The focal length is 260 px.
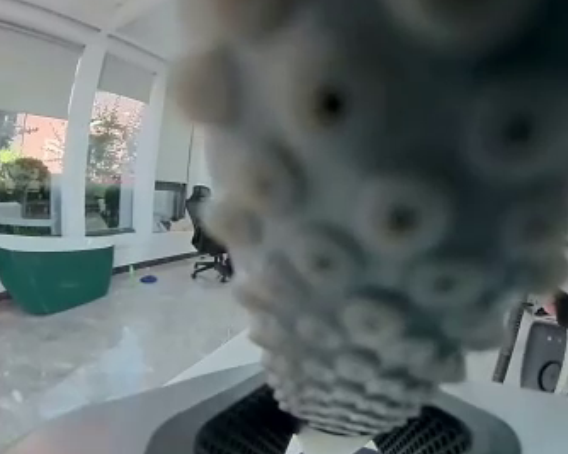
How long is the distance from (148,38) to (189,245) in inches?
114.14

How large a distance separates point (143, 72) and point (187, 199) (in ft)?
5.800

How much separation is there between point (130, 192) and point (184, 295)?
1654 millimetres

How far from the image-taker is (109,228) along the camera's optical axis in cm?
317.9

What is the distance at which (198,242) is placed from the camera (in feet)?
10.542

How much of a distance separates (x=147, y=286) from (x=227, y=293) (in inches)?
36.58

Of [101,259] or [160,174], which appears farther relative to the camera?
[160,174]

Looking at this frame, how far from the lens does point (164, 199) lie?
386.6 cm

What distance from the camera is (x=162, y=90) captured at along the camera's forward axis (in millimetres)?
3137

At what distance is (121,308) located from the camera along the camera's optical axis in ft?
7.407

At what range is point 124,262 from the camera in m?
3.134

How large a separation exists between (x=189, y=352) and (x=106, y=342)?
0.674 m

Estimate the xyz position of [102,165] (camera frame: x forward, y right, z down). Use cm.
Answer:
(287.8, -223.2, -75.0)

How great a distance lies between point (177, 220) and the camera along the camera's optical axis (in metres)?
4.124

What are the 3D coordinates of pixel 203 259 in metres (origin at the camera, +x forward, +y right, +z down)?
(4.050, -1.288, 0.504)

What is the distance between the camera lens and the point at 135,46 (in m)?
2.619

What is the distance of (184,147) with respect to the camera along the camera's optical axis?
3874 mm

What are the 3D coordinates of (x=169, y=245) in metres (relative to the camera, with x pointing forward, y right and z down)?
(3.711, -1.696, 0.265)

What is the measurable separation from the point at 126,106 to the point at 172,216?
1.776 meters
